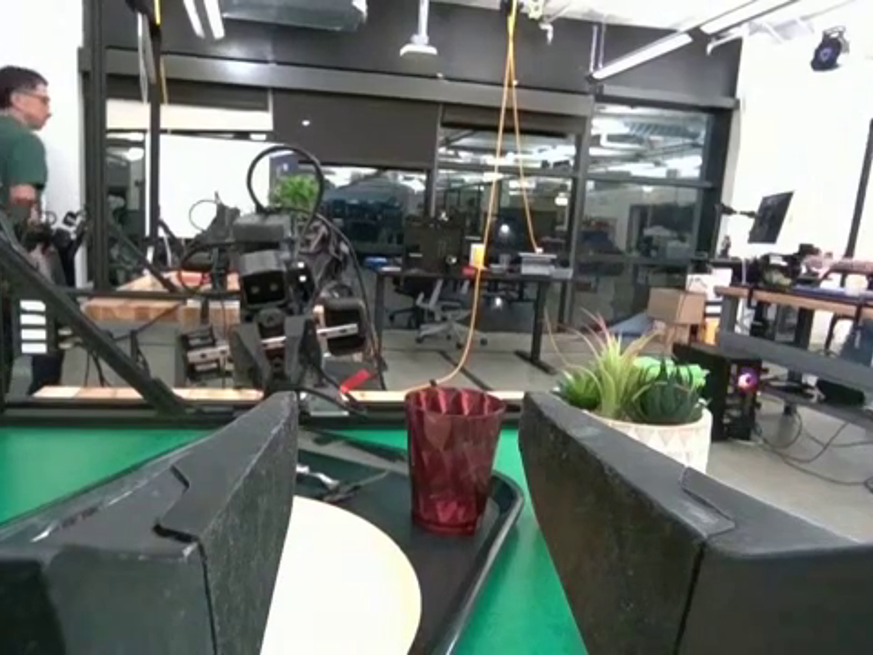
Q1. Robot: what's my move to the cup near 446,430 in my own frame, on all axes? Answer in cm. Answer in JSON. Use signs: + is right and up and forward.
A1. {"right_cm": 5.5, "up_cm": -20.1, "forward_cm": 33.6}

